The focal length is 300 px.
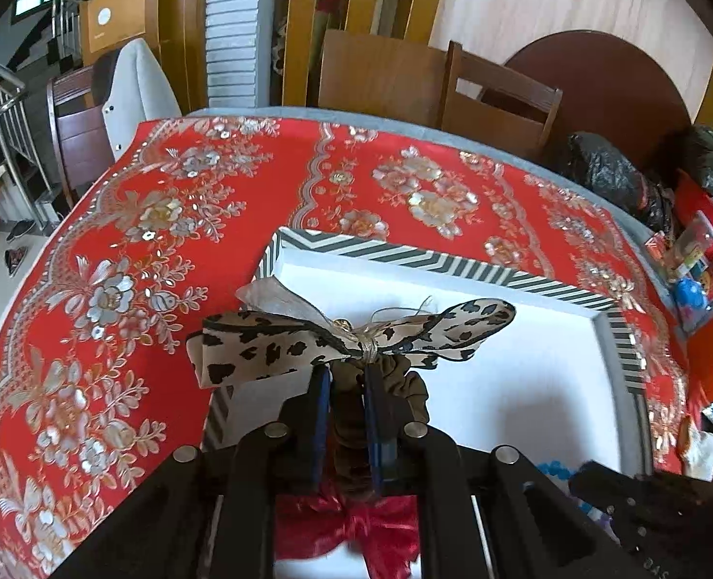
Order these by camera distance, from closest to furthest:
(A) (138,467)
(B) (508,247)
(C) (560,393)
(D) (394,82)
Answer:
(A) (138,467), (C) (560,393), (B) (508,247), (D) (394,82)

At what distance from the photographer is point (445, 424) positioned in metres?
0.167

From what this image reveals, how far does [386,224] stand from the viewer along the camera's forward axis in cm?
27.6

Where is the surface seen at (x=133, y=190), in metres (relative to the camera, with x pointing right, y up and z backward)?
(-0.260, 0.119, -0.262)

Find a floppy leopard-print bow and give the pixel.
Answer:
[348,332]

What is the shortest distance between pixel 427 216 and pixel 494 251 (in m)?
0.079

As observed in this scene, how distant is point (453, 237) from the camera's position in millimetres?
282

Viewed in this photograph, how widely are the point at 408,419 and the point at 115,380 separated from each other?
0.192 metres

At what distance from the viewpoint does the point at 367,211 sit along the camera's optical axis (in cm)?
28.3

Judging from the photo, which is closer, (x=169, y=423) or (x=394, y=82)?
(x=169, y=423)

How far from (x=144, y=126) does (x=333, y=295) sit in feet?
1.438

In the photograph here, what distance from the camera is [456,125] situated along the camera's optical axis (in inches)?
28.41

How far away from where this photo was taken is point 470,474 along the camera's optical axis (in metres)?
0.063

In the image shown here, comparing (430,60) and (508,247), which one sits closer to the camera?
(508,247)

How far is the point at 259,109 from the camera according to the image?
0.420 metres

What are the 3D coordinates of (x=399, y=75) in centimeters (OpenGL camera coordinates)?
(12.6, 61.6, -69.2)

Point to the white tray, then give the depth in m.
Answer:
(517, 358), 0.204 m

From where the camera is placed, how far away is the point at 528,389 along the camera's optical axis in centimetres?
18.9
